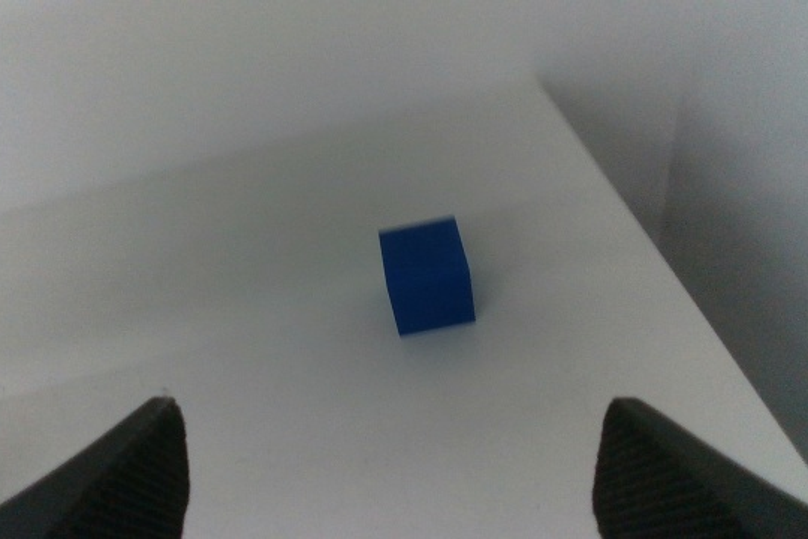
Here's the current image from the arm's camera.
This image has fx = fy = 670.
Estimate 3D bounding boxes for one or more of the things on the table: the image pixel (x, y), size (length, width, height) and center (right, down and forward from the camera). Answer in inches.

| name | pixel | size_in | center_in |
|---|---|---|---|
| blue cube | [425, 267] | [1.9, 1.8, 2.0] | [0.6, 0.3, 16.5] |

